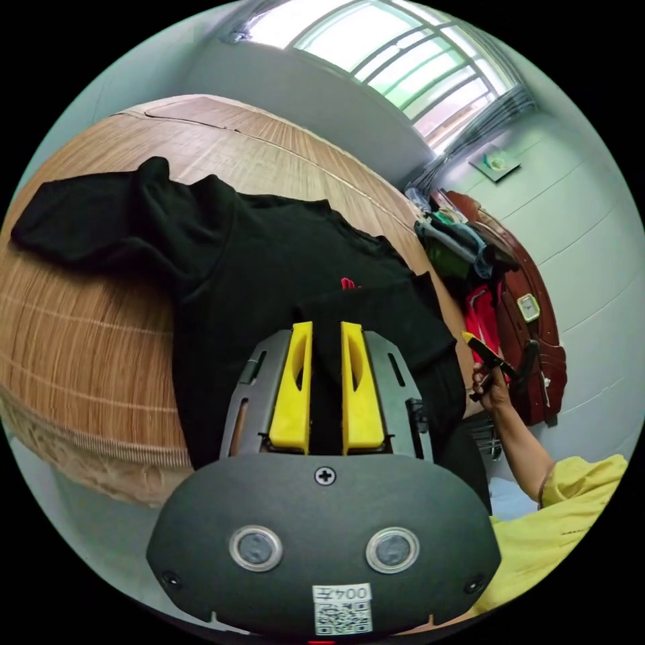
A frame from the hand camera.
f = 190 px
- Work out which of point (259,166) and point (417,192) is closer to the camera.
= point (259,166)
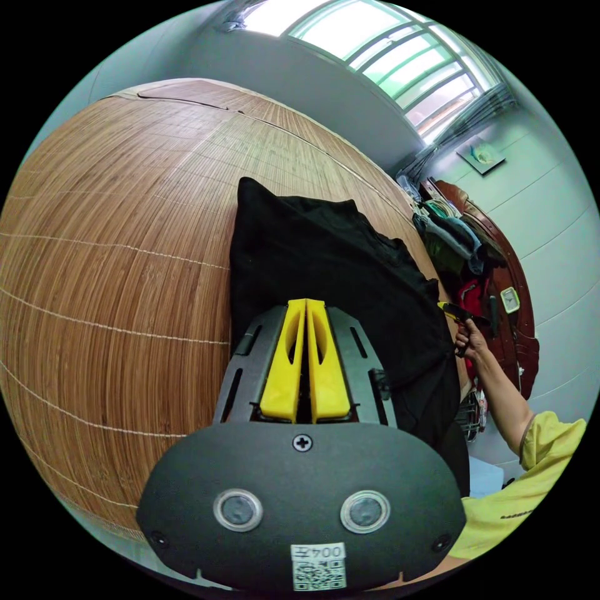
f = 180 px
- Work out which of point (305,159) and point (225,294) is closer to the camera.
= point (225,294)
